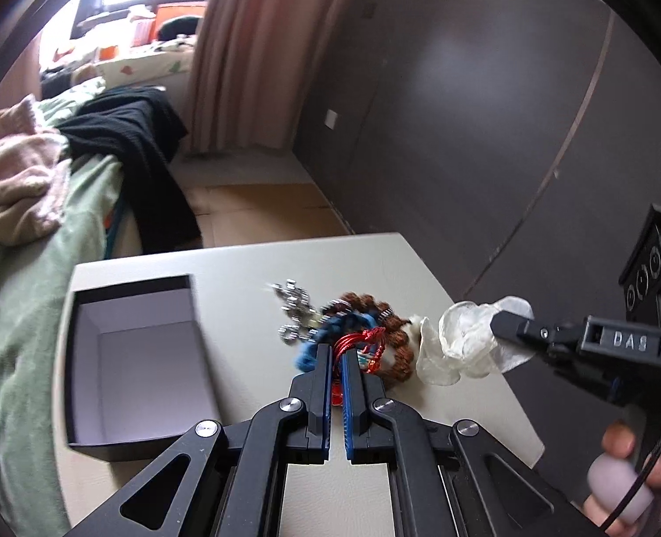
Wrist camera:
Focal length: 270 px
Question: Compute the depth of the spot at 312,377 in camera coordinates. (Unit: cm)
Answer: 9.7

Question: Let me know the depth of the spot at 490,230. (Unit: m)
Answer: 0.572

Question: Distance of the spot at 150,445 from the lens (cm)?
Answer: 9.8

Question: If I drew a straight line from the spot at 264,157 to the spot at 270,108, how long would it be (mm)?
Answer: 303

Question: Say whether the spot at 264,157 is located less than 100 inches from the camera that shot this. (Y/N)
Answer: Y.

